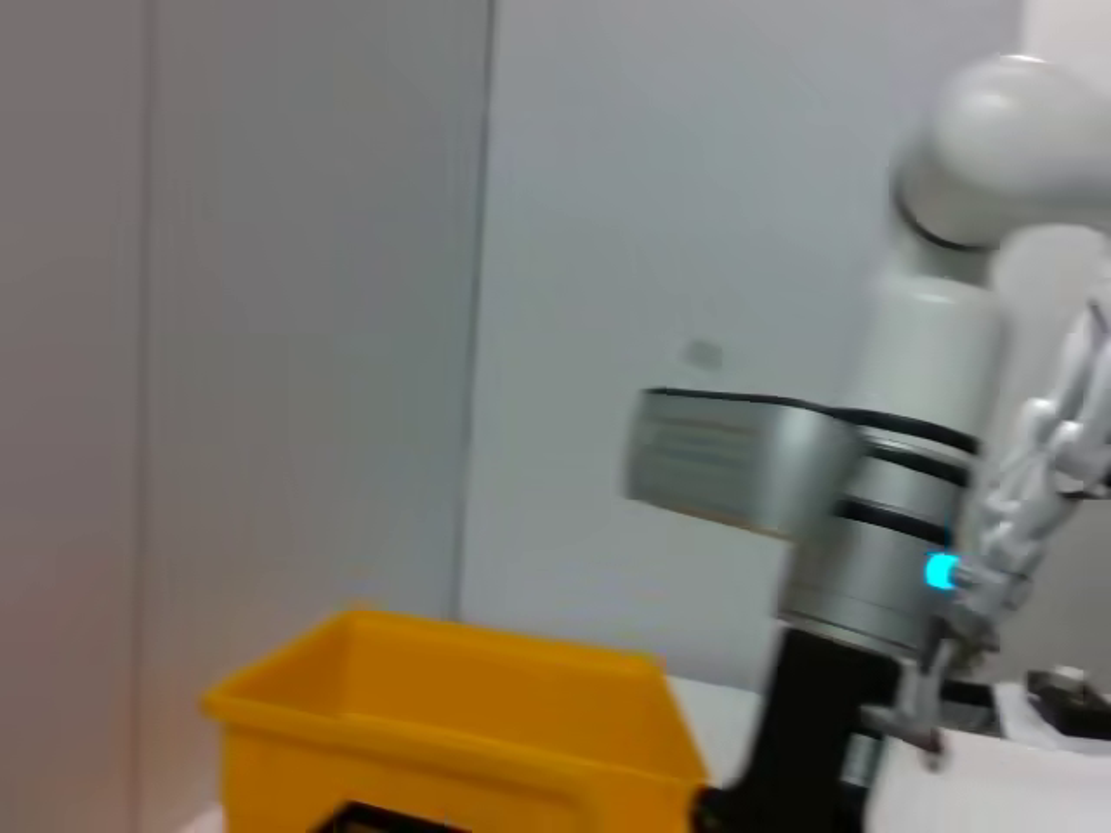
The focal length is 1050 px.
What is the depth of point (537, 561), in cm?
90.4
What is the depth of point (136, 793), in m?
0.551
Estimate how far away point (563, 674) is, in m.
0.565
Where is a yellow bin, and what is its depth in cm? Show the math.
Position in the image: (545, 741)
Edge pixels: (223, 722), (683, 722)
Size in the image = 683 - 223 = 460 px
Real size ~ 22.9 cm
Distance from the camera = focal length * real size / size in the image = 1050 * 22.9 / 460 = 52.3 cm
